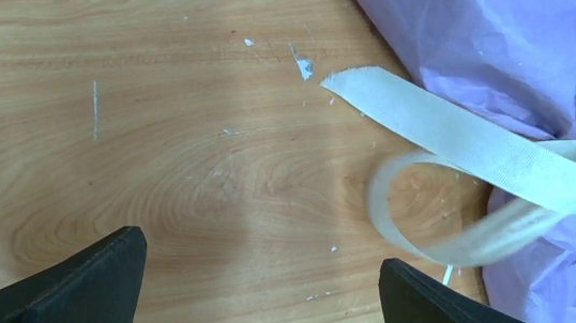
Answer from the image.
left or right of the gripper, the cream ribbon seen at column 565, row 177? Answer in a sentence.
Relative to the end effector, the cream ribbon seen at column 565, row 177 falls on the right.
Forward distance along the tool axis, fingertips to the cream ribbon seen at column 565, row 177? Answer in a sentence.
The approach depth from the fingertips to the cream ribbon seen at column 565, row 177 is about 6.8 cm.
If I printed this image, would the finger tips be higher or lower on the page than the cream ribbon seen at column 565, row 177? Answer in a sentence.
The finger tips are lower in the image.
